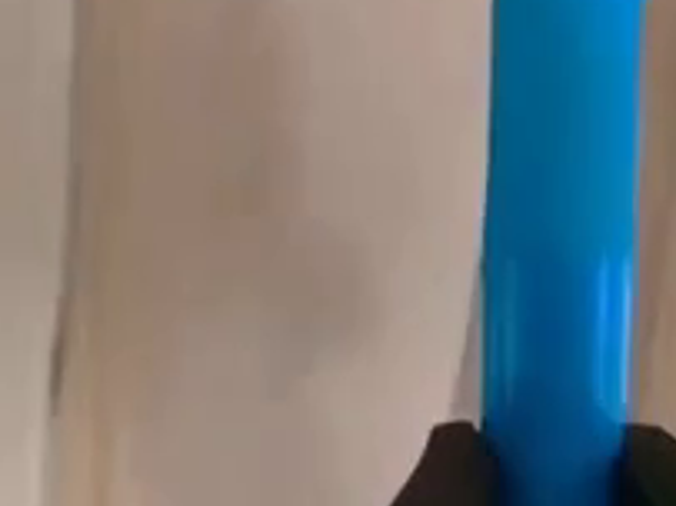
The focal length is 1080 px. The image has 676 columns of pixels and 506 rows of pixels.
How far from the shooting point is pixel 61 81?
133 mm

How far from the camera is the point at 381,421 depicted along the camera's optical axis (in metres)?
0.137

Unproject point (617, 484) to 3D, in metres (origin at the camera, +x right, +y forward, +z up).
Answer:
(0.024, 0.089, -0.020)

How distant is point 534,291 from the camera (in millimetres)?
91

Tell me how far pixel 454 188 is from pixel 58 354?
0.056 meters

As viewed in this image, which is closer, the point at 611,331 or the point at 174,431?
the point at 611,331

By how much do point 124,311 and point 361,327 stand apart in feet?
0.099

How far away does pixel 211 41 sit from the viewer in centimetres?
12.9

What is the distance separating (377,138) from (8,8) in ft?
0.152

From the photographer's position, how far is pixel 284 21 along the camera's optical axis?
0.127 meters

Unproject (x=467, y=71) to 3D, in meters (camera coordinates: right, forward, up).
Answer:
(0.015, 0.124, 0.021)

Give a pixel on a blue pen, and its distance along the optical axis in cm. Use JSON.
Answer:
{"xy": [557, 184], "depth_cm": 8.8}

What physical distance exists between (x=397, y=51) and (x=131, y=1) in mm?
32

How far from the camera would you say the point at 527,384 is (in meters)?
0.092

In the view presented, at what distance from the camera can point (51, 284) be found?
141 mm

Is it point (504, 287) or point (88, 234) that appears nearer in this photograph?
point (504, 287)

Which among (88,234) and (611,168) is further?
(88,234)

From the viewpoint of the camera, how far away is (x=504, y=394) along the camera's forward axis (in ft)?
0.309
